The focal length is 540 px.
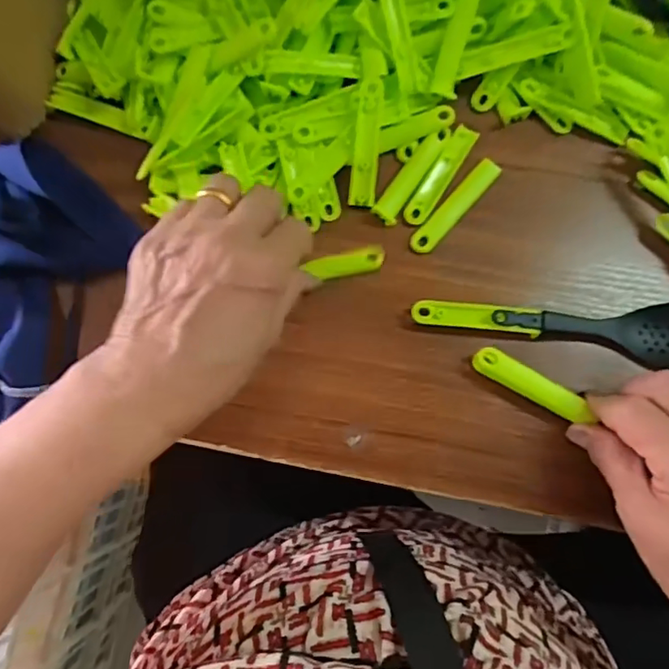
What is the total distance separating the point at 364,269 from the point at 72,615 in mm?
699

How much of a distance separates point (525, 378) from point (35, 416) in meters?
0.259

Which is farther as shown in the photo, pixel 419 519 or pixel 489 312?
pixel 419 519

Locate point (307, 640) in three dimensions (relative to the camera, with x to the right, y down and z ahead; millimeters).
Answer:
(-13, 150, 264)

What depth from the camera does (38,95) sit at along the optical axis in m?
0.359

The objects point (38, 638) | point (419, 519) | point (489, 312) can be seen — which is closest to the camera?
point (489, 312)

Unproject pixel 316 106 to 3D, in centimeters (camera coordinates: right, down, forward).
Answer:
(-1.2, -14.6, 34.8)

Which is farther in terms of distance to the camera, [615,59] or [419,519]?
[419,519]

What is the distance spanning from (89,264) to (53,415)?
0.133 metres

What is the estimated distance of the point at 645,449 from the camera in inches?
10.37

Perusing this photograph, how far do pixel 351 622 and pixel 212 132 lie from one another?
0.943 feet

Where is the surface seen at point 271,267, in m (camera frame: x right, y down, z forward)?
(-0.031, -0.033, 0.268)

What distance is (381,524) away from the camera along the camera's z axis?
1.314 feet

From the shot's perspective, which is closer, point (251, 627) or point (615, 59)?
point (251, 627)

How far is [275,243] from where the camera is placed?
0.914ft

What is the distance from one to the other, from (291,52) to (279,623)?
32.7 cm

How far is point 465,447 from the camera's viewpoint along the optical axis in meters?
0.319

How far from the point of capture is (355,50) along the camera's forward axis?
343mm

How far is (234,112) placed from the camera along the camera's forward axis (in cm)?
32.9

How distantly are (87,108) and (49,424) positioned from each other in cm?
23.5

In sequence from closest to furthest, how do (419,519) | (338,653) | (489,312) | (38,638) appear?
(338,653)
(489,312)
(419,519)
(38,638)

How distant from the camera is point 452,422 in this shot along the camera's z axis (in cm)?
32.2

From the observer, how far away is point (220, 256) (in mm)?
257
